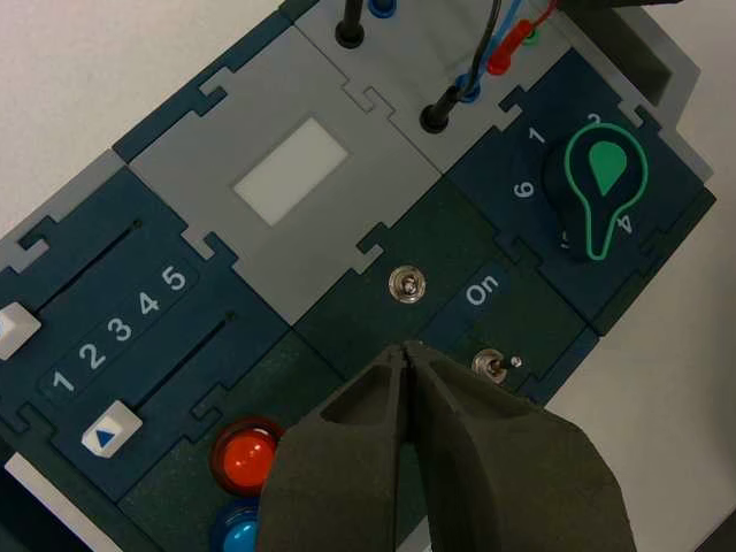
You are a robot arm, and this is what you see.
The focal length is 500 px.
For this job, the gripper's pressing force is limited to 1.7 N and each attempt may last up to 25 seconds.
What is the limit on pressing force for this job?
The pressing force is limited to 1.7 N.

What distance is the green-edged knob at pixel 606,185 from the camera at?
222 mm

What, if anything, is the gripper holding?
Nothing that can be seen

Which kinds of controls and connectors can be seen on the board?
Sliders, toggle switches, push buttons, a rotary knob, plugs and sockets

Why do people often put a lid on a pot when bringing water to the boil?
A lid traps heat and steam, so the water boils sooner.

Which is farther away in this picture, the spot at pixel 505,60 or the spot at pixel 92,291?
the spot at pixel 505,60

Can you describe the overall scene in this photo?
A board made of interlocking dark blue, dark green and grey panels sits on a pale surface, seen from above at an angle. It carries sliders, toggle switches, push buttons, a rotary knob and some plugged-in cables. Dark gripper fingers reach in from the bottom edge.

